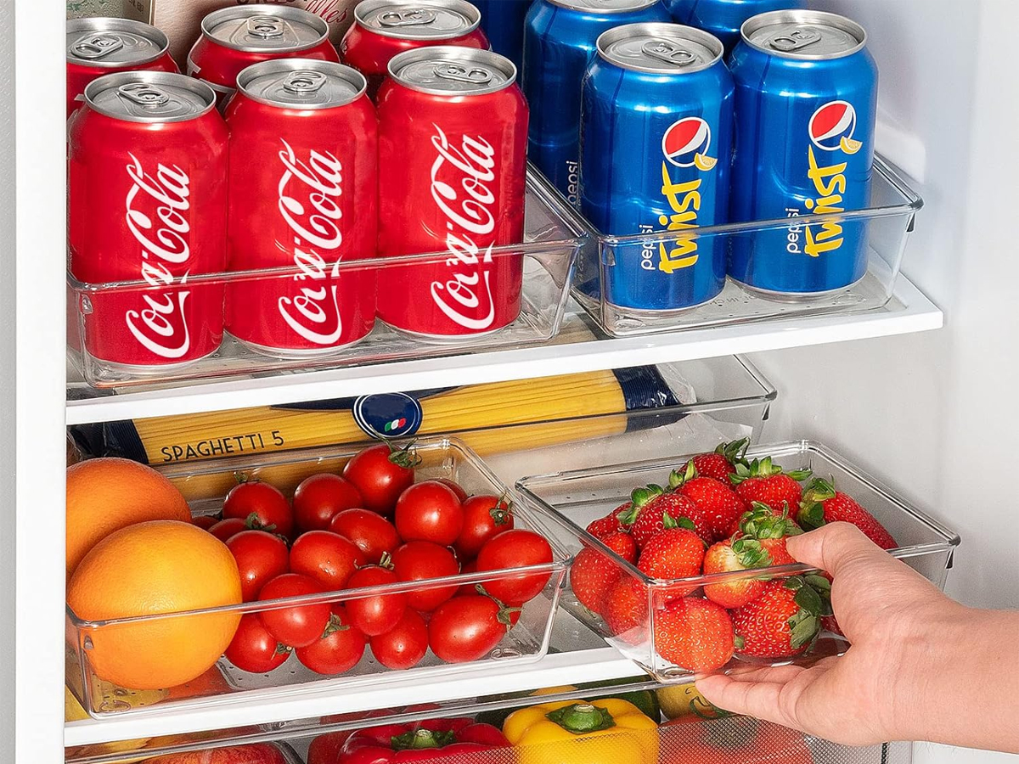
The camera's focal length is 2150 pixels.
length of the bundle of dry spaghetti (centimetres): 28.7
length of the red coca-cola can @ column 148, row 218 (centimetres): 11.7
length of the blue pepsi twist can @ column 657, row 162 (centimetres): 12.2
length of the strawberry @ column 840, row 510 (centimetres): 4.9
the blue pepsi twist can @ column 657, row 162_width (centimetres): 6.2
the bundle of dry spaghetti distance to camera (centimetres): 110.2
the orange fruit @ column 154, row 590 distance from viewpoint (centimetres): 89.9
